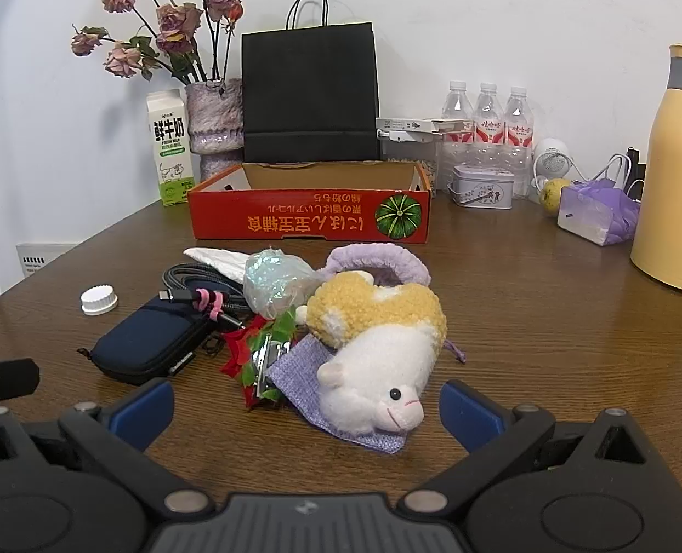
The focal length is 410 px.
> Say how much deeper point (388,212) sits than point (10,497). (Unit: millimetres) Answer in a sentence.
In this image, point (388,212) is behind point (10,497) by roughly 466 millimetres.
> Depth reading at point (455,70)? (Unit: millimetres) Answer in a sentence.
Looking through the camera, point (455,70) is about 715 millimetres away.
> Find the depth of point (28,167). (Unit: millimetres) Answer in a sentence.
The camera's distance to point (28,167) comes out to 960 millimetres.
> Compute the depth of point (368,84) in camera coordinates. (Unit: millimetres) Answer in a sentence.
From where the picture was taken, point (368,84) is about 649 millimetres away.
> Looking at this photo, what's the depth of point (110,344)? (Unit: millimetres) Answer in a sentence.
Point (110,344) sits 278 millimetres from the camera.
> Checking: how far is point (386,137) from my camera right now? (Unit: millimetres) Answer in a sentence.
From the lens, point (386,137) is about 690 millimetres away.
